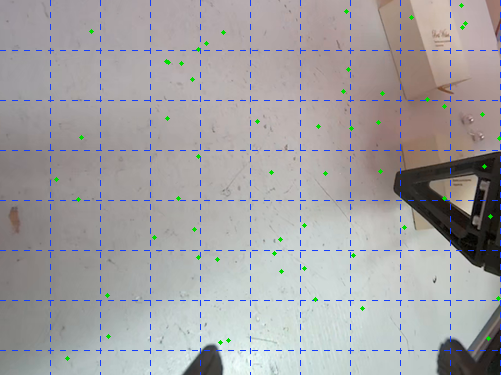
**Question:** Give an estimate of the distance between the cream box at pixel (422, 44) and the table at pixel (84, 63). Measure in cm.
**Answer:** They're about 27.8 cm apart.

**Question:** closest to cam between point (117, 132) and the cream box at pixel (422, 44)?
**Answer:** The nearer one is point (117, 132).

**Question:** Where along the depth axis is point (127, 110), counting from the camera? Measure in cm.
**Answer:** Somewhere near 19.9 cm.

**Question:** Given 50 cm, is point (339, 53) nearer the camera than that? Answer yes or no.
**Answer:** yes

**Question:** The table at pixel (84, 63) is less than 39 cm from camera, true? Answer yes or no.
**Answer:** yes

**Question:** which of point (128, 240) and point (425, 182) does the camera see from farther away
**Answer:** It would be point (425, 182).

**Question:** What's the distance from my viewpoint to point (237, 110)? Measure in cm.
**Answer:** Maybe 23.2 cm.

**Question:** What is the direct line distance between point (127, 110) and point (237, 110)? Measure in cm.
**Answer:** I'd say 6.3 cm.

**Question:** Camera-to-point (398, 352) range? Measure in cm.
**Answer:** It's roughly 27.9 cm from the lens.

